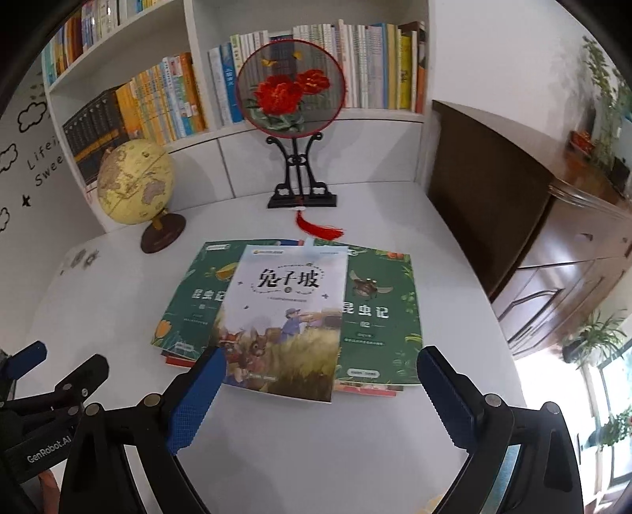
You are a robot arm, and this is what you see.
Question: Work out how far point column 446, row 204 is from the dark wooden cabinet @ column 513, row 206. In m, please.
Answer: Approx. 0.243 m.

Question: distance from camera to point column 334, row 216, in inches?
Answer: Approx. 19.5 in.

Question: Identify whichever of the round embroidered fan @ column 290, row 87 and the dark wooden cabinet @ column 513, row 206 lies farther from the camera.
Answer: The round embroidered fan.

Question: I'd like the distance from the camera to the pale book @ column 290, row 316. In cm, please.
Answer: Approx. 30.3 cm.

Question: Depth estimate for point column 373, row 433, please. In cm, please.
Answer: Approx. 24.1 cm.

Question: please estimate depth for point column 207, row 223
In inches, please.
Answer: Approx. 20.6 in.

